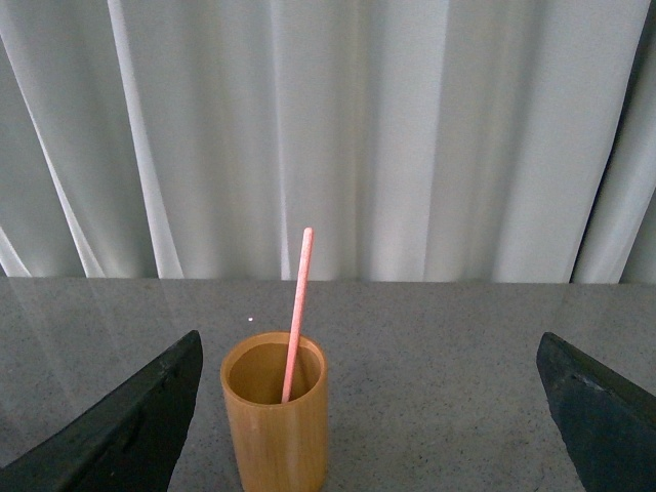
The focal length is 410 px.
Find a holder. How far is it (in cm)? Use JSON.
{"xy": [275, 420], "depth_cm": 28.7}
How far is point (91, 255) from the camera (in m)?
0.646
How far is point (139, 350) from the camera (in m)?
0.522
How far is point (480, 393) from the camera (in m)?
0.451
